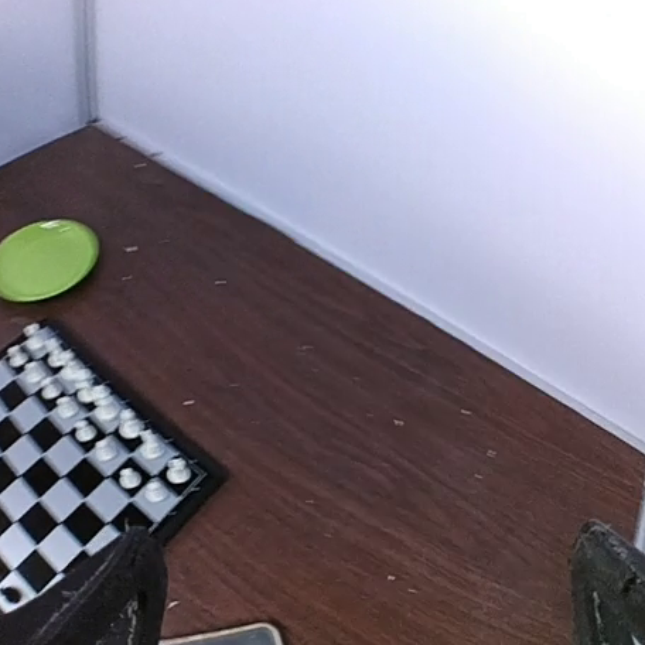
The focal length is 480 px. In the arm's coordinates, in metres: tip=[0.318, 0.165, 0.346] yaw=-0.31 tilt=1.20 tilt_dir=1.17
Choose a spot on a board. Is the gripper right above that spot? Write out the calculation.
Board: pixel (13, 495)
Spot straight below the gripper: (271, 644)
Error right in the picture ≈ -0.251 m
Error up in the picture ≈ 0.085 m
Picture right, in the arm's axes = (cos(yaw), sin(yaw)) = (cos(-0.31), sin(-0.31)) = (0.952, -0.305)
Picture up, in the arm's axes = (-sin(yaw), cos(yaw)) = (0.305, 0.952)
Move = error right × picture right + error up × picture up = -0.251 × (0.952, -0.305) + 0.085 × (0.305, 0.952) = (-0.213, 0.157) m
Target = tip + move = (0.318, 0.165) + (-0.213, 0.157) = (0.105, 0.322) m
Distance to move = √((-0.213)² + 0.157²) = 0.265 m
Lined up (within 0.02 m)? 0.265 ≥ 0.02, so no
